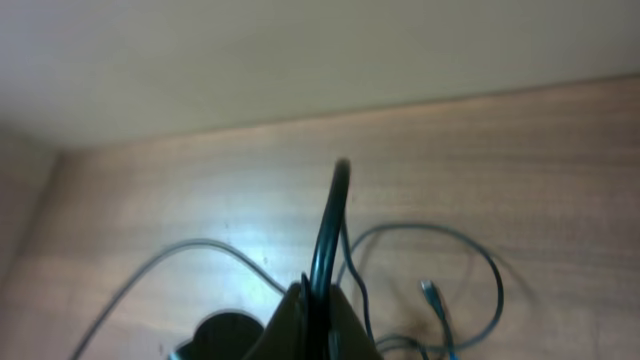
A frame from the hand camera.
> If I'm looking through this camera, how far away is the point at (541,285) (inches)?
14.4 in
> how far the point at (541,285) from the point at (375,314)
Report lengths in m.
0.196 m
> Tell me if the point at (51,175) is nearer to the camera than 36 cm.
no
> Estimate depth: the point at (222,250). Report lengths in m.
0.552 m
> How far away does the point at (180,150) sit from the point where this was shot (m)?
0.689 m
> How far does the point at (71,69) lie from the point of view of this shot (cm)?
53.4 cm
